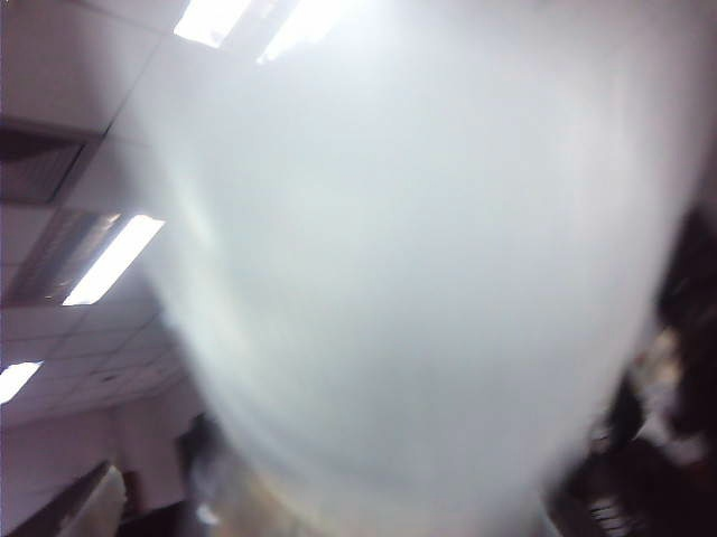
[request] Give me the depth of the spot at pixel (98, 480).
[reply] approx. 0.088 meters
